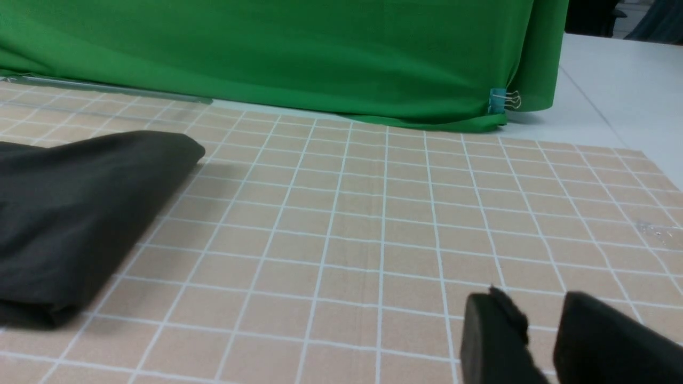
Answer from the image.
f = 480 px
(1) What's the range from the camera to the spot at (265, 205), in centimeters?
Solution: 41.8 cm
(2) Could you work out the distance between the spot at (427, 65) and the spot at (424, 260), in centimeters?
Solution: 29.0 cm
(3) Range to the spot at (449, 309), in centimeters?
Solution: 31.3 cm
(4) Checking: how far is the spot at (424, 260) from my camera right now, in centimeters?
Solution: 35.5 cm
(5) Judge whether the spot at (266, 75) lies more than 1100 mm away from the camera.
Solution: nope
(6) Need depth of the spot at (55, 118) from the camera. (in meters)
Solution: 0.530 m
